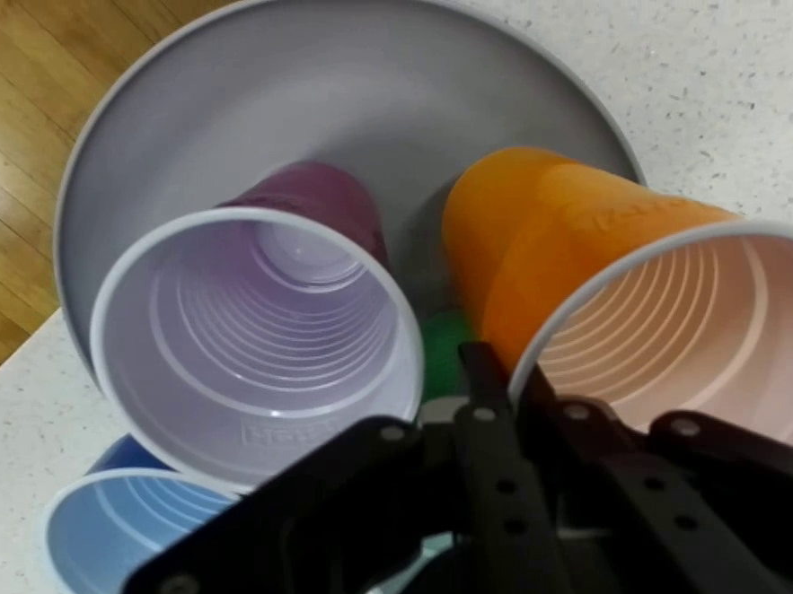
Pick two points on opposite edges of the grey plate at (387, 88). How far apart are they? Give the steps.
Actual size ≈ 22.3 cm
Edges: (59, 203), (606, 115)
Apparent size = √((606 - 59)² + (203 - 115)²) = 554 px
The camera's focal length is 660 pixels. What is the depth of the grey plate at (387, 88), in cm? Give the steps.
Depth = focal length · actual size / apparent size = 660 · 22.3 / 554 = 26.6 cm
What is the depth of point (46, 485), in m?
0.378
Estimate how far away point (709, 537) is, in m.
0.084
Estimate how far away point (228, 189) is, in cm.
28.3
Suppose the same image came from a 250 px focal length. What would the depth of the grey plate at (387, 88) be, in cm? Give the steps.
Depth = focal length · actual size / apparent size = 250 · 22.3 / 554 = 10.1 cm
